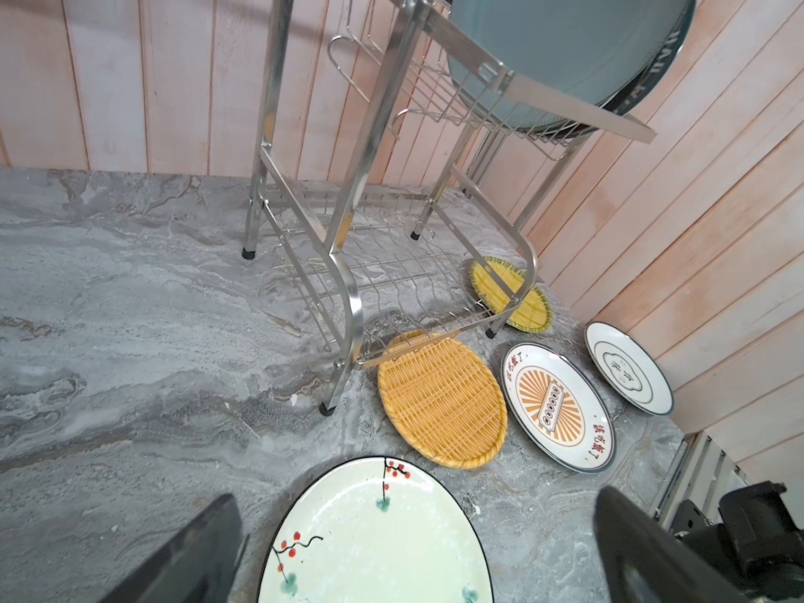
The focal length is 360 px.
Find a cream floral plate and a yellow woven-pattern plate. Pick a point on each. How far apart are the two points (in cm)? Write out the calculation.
Cream floral plate: at (375, 547), depth ~ 31.6 cm
Yellow woven-pattern plate: at (443, 399), depth ~ 45.2 cm
Difference in the image plane ~ 11.3 cm
Depth difference = 45.2 - 31.6 = 13.6 cm
Total distance = sqrt(difference in the image plane**2 + depth difference**2) = sqrt(11.3**2 + 13.6**2) = 17.7 cm
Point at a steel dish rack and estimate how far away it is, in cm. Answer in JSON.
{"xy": [350, 277], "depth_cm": 30.8}
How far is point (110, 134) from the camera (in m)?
0.457
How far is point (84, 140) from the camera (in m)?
0.446
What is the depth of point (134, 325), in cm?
35.3
